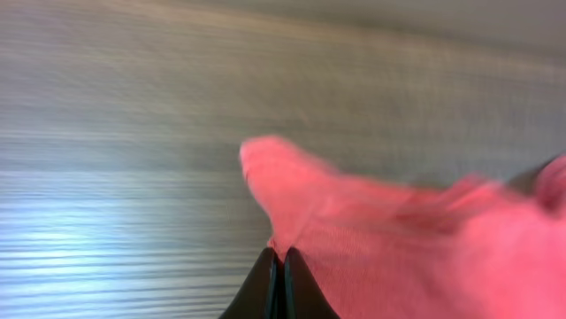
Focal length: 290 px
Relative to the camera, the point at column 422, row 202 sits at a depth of 0.14 meters.
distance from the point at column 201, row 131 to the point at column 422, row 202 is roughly 0.11 meters
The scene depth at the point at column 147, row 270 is 0.12 meters.
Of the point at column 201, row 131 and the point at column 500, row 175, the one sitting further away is the point at column 500, row 175.
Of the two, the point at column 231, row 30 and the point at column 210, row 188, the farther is the point at column 231, row 30.
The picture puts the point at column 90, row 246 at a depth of 0.12 meters.
